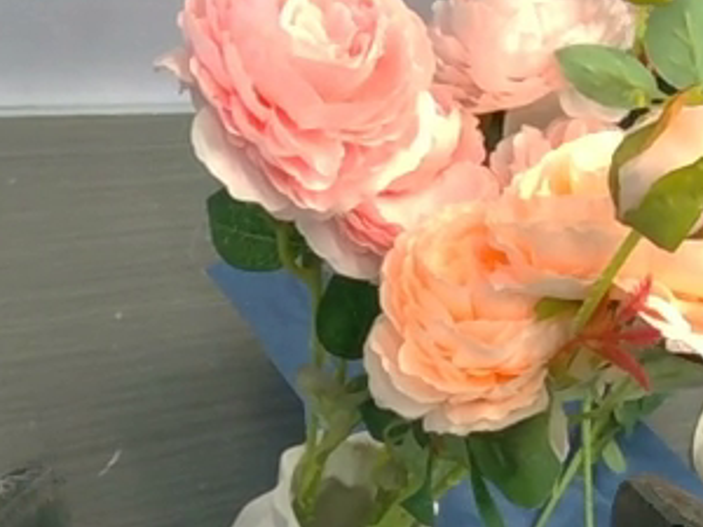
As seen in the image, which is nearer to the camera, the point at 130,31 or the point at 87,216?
the point at 87,216

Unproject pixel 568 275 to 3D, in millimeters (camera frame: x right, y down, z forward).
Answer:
(50, 3, 234)

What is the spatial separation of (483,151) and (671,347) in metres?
0.134

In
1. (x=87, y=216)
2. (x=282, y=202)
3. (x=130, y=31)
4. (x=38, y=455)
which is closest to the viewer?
(x=282, y=202)

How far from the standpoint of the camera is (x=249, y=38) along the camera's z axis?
0.262 m

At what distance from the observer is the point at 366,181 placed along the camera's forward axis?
0.279m

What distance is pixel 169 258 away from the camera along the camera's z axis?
779 mm

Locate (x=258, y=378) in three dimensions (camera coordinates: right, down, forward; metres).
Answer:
(-0.067, 0.084, 0.731)

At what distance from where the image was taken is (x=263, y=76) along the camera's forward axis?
262 mm

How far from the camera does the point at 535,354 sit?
0.821ft

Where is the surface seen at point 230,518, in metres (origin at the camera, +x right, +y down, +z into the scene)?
(-0.078, 0.166, 0.645)

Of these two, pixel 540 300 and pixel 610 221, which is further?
pixel 540 300

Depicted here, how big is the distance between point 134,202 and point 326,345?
491 mm

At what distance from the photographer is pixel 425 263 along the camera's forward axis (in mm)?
261

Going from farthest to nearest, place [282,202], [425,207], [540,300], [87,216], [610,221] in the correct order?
1. [87,216]
2. [425,207]
3. [282,202]
4. [540,300]
5. [610,221]

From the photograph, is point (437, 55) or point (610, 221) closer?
point (610, 221)

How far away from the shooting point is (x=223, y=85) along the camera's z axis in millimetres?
266

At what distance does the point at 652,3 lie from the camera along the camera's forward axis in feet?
1.060

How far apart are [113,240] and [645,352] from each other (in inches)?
23.50

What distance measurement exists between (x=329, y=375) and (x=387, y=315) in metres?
0.099

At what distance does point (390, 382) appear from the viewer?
10.64 inches

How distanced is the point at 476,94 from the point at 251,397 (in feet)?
1.399

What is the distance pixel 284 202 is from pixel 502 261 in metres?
0.060
